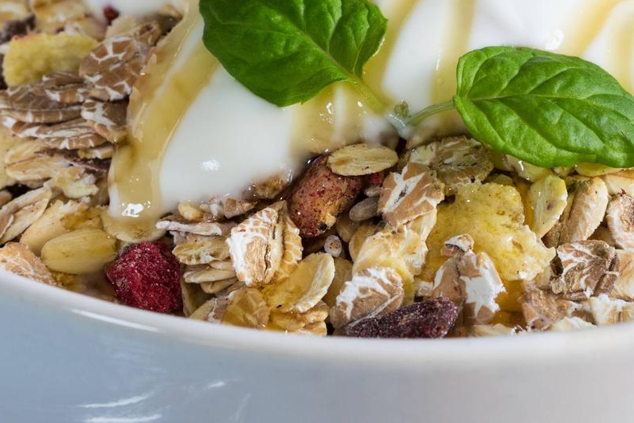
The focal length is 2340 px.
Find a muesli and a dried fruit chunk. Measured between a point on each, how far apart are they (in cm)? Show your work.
Muesli: pixel (425, 160), depth ≈ 24.9 cm
Dried fruit chunk: pixel (408, 321), depth ≈ 23.2 cm
Difference in the image plane ≈ 1.5 cm
Depth difference = 24.9 - 23.2 = 1.7 cm
Distance = √(difference in the image plane² + depth difference²) = √(1.5² + 1.7²) = 2.3 cm
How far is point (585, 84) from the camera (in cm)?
24.6
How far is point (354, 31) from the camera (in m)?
0.252
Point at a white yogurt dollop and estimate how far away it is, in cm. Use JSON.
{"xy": [428, 4], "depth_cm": 25.8}
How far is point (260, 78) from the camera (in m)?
0.250
